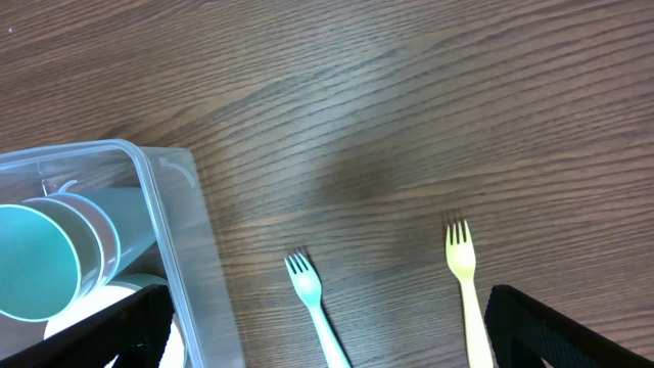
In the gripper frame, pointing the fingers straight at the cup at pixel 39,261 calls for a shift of 18.5 cm to the left and 6.3 cm down.
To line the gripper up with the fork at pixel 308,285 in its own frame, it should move 1.6 cm to the left and 14.8 cm down.
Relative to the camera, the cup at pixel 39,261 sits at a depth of 21.2 cm.
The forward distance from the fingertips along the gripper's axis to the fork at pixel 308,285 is 17.4 cm.
